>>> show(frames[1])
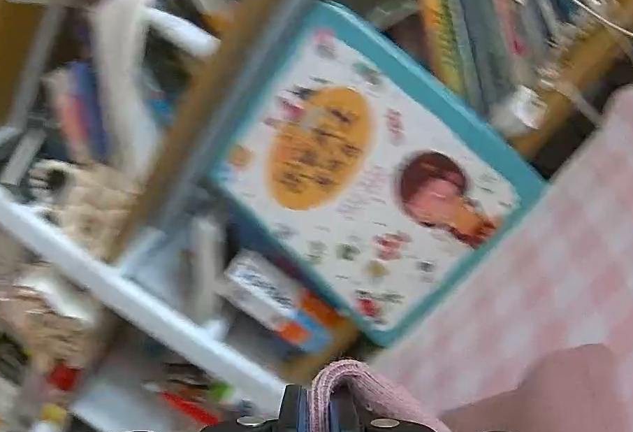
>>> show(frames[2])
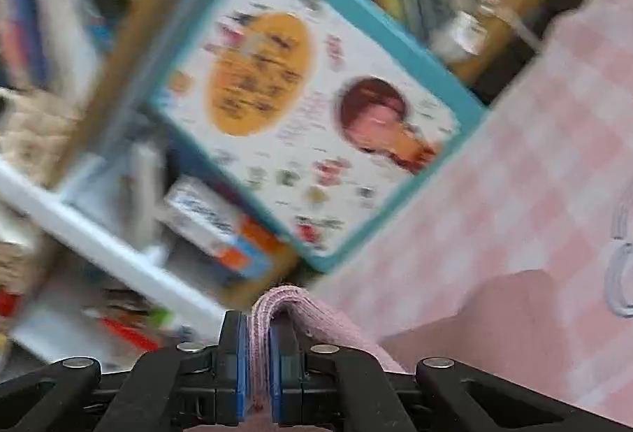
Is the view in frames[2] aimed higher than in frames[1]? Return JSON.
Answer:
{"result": "no"}
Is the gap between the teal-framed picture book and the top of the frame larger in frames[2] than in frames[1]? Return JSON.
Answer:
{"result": "no"}
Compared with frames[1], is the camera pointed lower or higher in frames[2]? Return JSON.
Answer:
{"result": "lower"}
